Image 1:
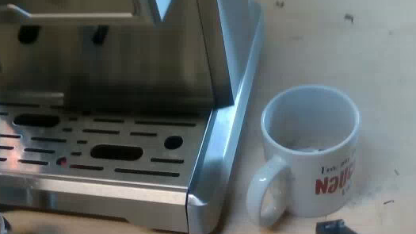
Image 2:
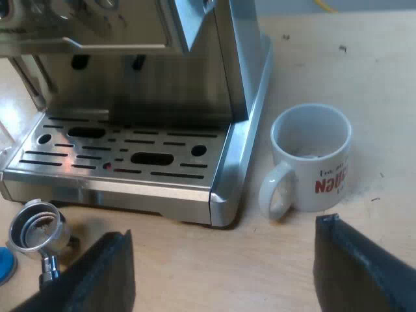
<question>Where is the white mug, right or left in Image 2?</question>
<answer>right</answer>
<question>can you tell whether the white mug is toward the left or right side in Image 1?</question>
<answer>right</answer>
